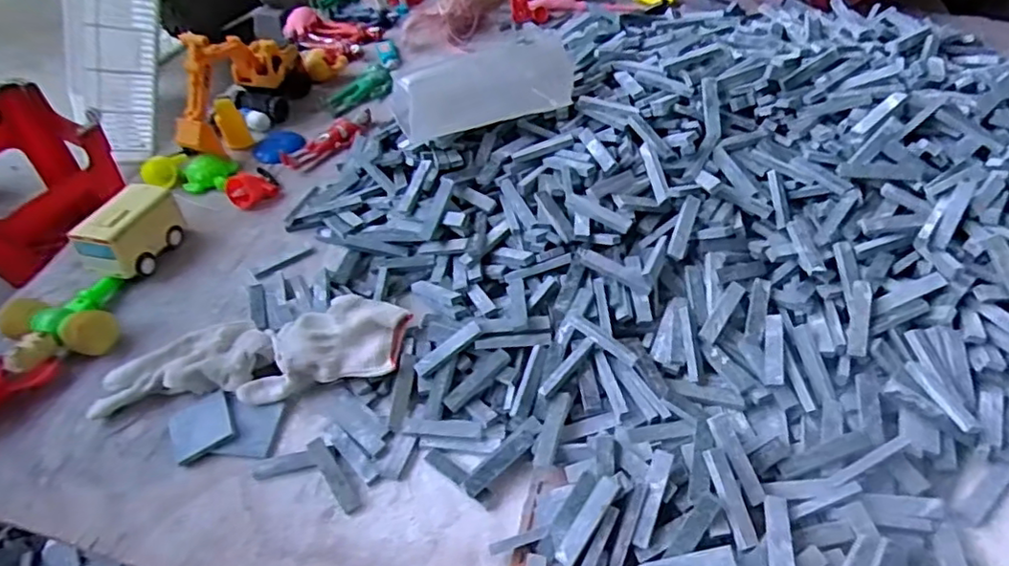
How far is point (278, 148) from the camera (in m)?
0.740
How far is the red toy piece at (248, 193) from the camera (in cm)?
68.3
